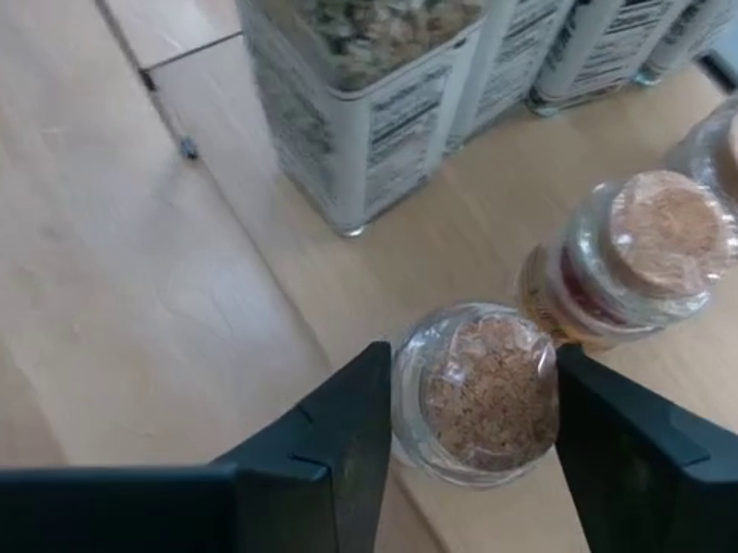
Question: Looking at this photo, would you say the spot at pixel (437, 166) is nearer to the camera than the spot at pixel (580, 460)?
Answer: Nope.

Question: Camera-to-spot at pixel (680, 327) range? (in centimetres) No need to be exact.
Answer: About 16 cm.

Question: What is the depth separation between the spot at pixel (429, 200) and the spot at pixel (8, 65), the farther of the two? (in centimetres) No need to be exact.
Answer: About 6 cm.

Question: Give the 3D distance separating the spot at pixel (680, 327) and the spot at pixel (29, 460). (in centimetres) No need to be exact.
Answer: About 23 cm.

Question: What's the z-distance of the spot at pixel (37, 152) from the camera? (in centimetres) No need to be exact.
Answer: About 22 cm.

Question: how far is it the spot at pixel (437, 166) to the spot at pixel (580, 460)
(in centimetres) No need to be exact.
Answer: About 11 cm.

